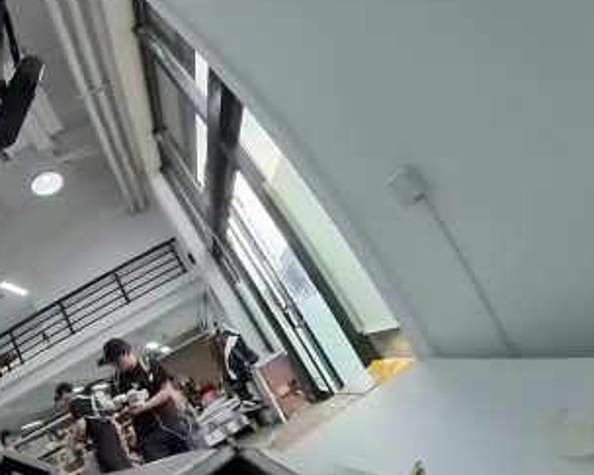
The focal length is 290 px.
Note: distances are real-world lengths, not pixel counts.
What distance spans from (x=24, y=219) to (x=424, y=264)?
6035 millimetres

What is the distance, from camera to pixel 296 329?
2853mm

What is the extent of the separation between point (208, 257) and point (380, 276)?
12.591ft

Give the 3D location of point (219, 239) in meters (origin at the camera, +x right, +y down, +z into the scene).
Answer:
(-0.949, 0.007, 3.609)

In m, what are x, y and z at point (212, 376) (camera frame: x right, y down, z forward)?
(-1.413, 2.354, 4.516)

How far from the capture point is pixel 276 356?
340.7 centimetres

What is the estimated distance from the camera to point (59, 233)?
4410 millimetres

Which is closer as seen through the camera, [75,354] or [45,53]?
[45,53]

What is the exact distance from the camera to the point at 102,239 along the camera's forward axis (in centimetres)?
486.9

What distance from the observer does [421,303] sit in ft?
3.121

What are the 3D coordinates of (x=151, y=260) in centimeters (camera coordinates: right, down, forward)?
(-265.6, 36.4, 500.7)

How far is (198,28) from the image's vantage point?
133.1cm

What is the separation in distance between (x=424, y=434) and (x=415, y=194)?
0.591 m

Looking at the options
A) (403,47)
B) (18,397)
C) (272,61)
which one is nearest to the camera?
(403,47)

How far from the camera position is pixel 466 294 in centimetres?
78.6

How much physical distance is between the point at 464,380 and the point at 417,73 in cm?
74.1

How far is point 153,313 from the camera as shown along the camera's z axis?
4.608m

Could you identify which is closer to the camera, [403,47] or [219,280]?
[403,47]

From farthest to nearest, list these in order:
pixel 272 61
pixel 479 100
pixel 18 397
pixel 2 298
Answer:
pixel 2 298 → pixel 18 397 → pixel 272 61 → pixel 479 100

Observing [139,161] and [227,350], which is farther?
[139,161]

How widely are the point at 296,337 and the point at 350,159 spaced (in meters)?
2.588

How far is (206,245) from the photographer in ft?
14.798

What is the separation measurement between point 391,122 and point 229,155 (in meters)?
1.752
